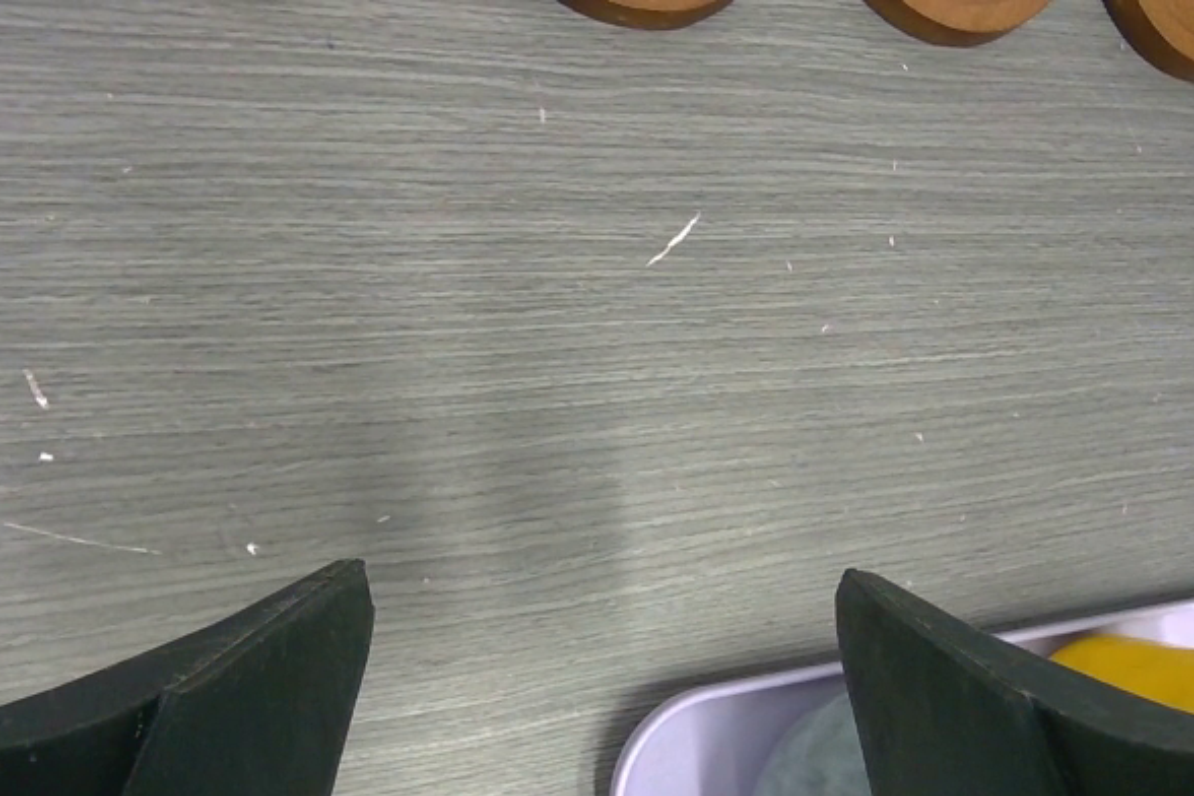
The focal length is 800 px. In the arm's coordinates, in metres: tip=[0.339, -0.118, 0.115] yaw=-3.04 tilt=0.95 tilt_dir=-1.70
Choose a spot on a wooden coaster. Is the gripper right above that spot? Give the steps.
Wooden coaster: pixel (1192, 39)
Spot straight below the gripper: (506, 556)
Offset right in the image ~ 0.264 m
Offset up in the image ~ 0.201 m
Image right, in the arm's axes = (cos(yaw), sin(yaw)) = (cos(-3.04), sin(-3.04)) = (-0.995, -0.101)
Image up, in the arm's axes = (-sin(yaw), cos(yaw)) = (0.101, -0.995)
Move = offset right * image right + offset up * image up = 0.264 * (-0.995, -0.101) + 0.201 * (0.101, -0.995) = (-0.242, -0.227) m
Goal = tip + move = (0.339, -0.118) + (-0.242, -0.227) = (0.097, -0.345) m
Length of the move = sqrt((-0.242)**2 + (-0.227)**2) = 0.332 m
Lined up (within 0.02 m)? 0.332 >= 0.02, so no
